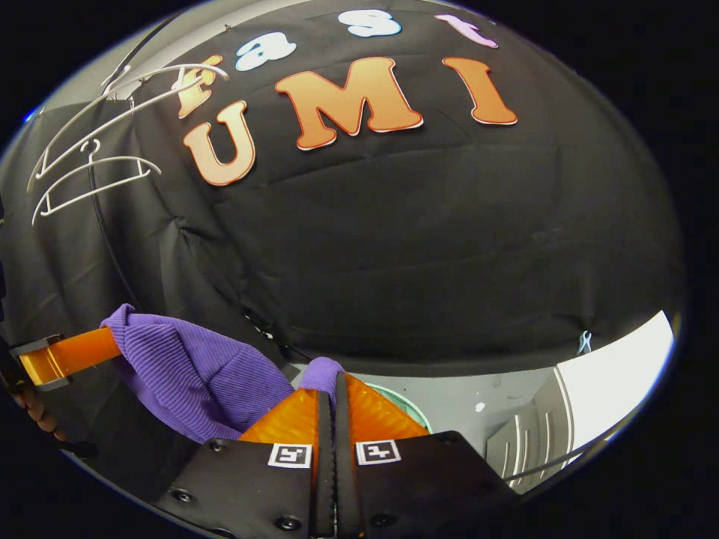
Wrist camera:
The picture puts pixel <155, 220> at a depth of 0.763 metres.
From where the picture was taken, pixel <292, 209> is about 0.757 metres away.
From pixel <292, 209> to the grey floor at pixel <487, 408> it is 1.337 metres.
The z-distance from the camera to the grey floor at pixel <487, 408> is 0.861 metres.
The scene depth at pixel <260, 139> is 0.628 metres.
